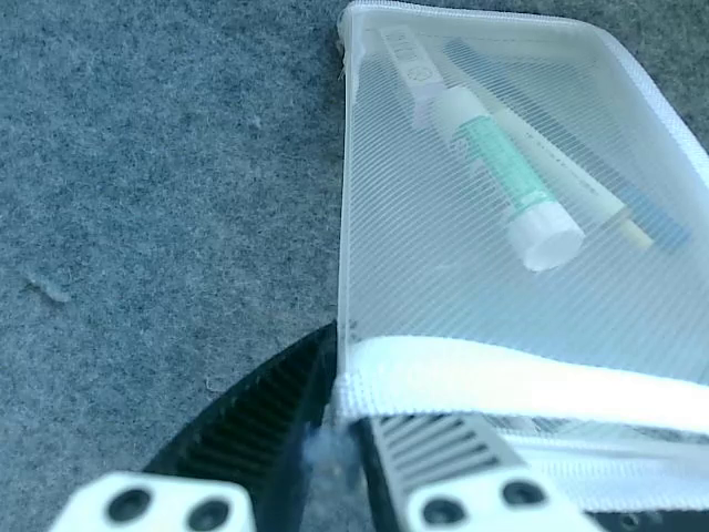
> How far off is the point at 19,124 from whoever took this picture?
24.8 centimeters
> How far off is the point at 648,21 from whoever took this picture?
23.7 centimeters
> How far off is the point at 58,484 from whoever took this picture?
25.1 centimeters
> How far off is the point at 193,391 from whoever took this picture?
24.8 centimeters
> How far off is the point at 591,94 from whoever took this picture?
22.6 centimeters
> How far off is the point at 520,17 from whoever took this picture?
23.0 centimeters
